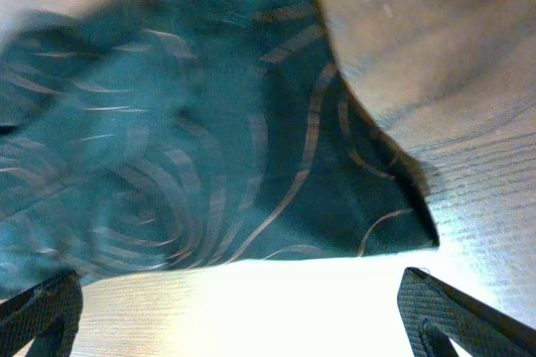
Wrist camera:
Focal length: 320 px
Q: Is the gripper's aim off the black fabric near 159,143 by no more than 0.025 m? Yes or no?
A: No.
Q: Advance the TCP 0.2 m along its approach direction: would it remain short of the black fabric near 159,143? Yes or no?
A: No.
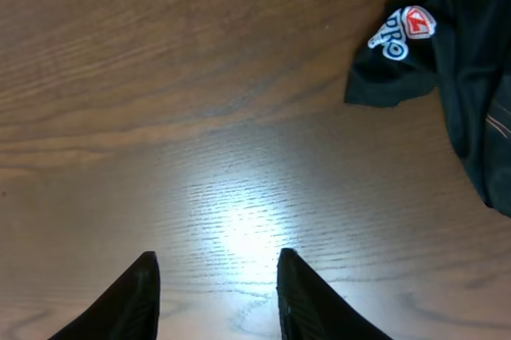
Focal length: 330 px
Q: Advance the TCP 0.08 m along its approach direction: would it remain short of the black fabric near 479,59? Yes or no?
A: Yes.
